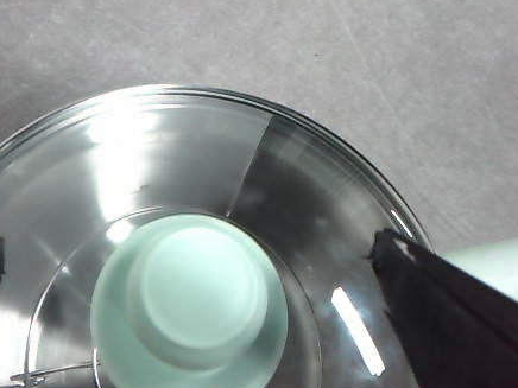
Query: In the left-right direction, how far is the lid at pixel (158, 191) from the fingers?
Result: It comes to 0.013 meters left.
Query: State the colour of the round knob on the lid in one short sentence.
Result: The knob is pale mint green.
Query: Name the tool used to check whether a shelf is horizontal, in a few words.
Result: A spirit level
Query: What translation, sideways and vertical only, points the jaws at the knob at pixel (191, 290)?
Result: Needs 0.000 meters left and 0.003 meters down to point at the knob at pixel (191, 290).
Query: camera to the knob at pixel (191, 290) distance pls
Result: Looks like 0.114 meters.
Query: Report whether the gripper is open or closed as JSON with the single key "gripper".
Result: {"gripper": "open"}
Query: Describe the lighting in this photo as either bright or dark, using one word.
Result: Bright
